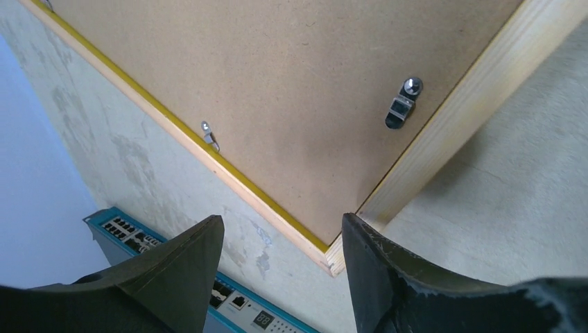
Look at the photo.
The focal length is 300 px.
the brown board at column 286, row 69 vs the small metal clip at column 209, row 138 gripper proximity:
The brown board
